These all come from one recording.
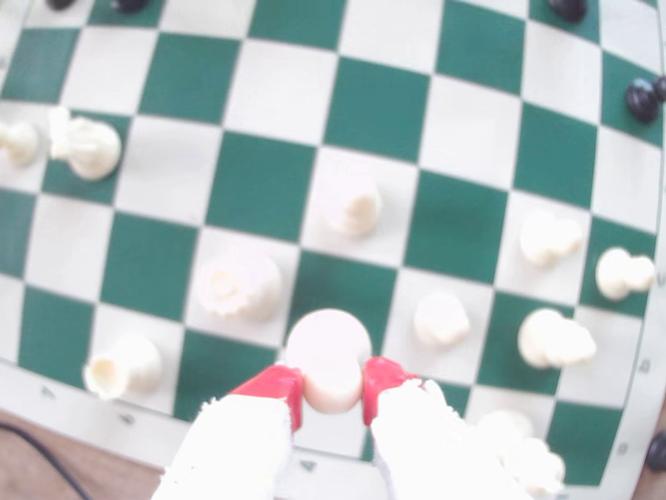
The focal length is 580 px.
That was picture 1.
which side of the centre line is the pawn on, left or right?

right

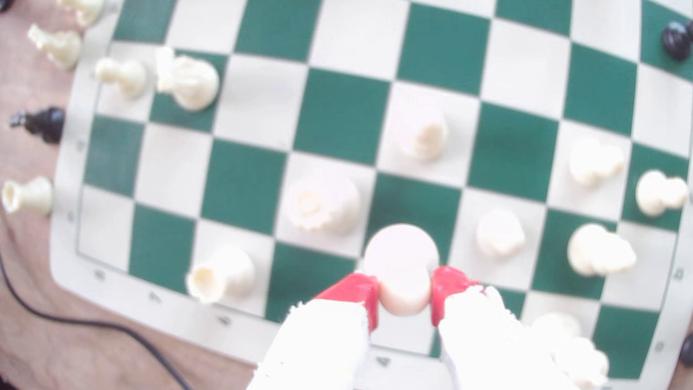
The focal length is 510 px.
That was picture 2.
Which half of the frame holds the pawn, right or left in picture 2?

right

